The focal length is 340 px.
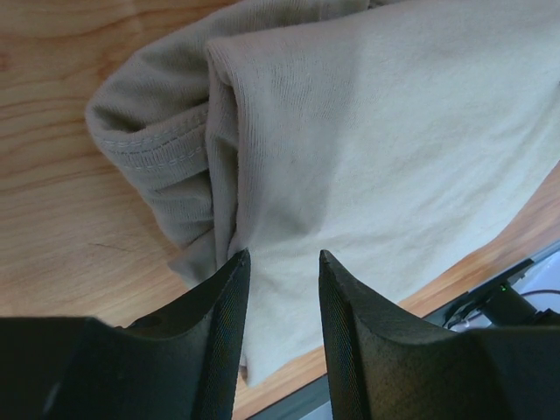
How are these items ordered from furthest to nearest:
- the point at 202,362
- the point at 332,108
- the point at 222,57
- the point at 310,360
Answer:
the point at 310,360, the point at 332,108, the point at 222,57, the point at 202,362

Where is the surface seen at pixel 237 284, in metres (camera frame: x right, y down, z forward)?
(-0.016, 0.023, 0.111)

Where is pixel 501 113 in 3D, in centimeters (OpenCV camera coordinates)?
(10.5, -4.8, 16.4)

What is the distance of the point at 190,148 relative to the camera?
10.3 centimetres

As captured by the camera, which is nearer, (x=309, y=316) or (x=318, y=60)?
(x=318, y=60)

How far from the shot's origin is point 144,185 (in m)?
0.11

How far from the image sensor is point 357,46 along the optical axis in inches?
3.95

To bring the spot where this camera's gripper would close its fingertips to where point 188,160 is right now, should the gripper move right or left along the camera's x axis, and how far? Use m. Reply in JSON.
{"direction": "left", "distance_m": 0.029}

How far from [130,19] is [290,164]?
6.1cm

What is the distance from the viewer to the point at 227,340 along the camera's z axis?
0.295 ft

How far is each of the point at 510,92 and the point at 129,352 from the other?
0.18 metres

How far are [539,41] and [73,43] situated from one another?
17.1 cm

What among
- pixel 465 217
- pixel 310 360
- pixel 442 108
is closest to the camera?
pixel 442 108

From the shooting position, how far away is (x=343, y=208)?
0.15m

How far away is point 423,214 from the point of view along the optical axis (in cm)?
19.4

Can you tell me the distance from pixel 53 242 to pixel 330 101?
0.332 feet

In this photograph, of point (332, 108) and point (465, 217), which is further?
point (465, 217)

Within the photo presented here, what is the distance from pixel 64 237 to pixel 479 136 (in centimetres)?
18.6

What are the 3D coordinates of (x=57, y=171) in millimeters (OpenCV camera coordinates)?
(-66, -12, 97)

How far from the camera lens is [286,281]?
16.9cm

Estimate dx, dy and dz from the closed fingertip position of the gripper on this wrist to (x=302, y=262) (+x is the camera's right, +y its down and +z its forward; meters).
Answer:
(0.009, 0.004, 0.019)

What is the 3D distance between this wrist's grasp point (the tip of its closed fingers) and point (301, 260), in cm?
1.9

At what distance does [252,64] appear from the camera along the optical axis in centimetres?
8.8

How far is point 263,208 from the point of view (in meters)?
0.12

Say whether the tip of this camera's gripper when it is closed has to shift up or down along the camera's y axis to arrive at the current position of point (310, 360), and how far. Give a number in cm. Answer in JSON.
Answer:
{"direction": "down", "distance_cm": 12.8}

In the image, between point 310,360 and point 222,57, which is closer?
point 222,57

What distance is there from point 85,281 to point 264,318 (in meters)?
0.08
